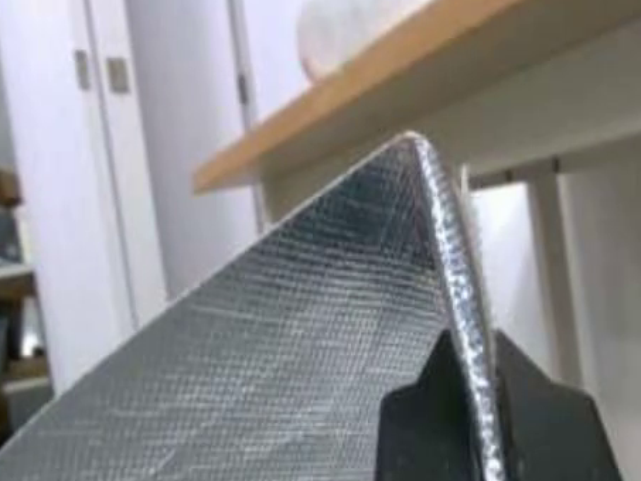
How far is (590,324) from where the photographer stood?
1186 millimetres

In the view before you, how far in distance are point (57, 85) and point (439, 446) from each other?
1187 millimetres

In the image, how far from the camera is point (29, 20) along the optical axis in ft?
4.08

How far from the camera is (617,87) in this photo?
37.2 centimetres

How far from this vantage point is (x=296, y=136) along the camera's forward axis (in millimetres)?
611

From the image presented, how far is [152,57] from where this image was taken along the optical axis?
51.17 inches

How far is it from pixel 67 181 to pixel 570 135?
3.201ft

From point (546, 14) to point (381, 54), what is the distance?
130 millimetres

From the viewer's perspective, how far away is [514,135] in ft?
1.50

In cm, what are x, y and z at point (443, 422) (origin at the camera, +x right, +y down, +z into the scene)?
(2.1, 2.3, 11.4)

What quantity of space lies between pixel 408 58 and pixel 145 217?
2.733 feet

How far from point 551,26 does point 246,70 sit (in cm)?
104.8

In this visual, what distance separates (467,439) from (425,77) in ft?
1.13

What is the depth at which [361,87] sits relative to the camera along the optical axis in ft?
1.55

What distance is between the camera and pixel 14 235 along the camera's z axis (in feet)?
8.55

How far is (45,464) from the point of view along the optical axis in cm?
17.3

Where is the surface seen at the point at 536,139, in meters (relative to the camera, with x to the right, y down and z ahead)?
(0.141, -0.049, 0.441)

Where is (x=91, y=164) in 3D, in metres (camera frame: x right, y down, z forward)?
(-0.349, -0.083, 1.147)
